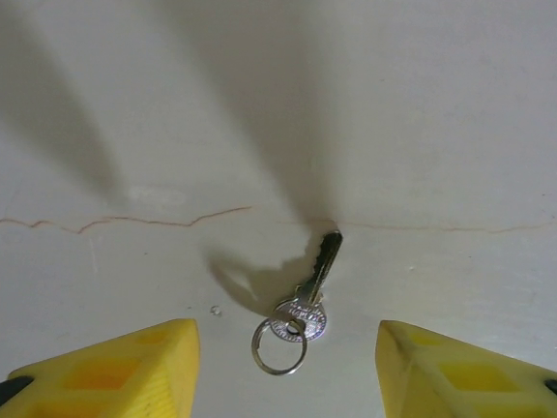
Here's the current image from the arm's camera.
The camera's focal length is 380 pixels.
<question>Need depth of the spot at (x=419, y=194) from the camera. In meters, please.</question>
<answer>0.09</answer>
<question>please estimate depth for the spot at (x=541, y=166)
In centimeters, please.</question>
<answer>9</answer>
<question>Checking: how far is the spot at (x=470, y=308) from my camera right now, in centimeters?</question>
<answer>10</answer>
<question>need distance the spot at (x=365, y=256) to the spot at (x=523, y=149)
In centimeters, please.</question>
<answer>4</answer>
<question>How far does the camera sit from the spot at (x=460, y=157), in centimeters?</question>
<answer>9</answer>
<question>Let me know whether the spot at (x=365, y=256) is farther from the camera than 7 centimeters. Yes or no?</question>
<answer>yes</answer>
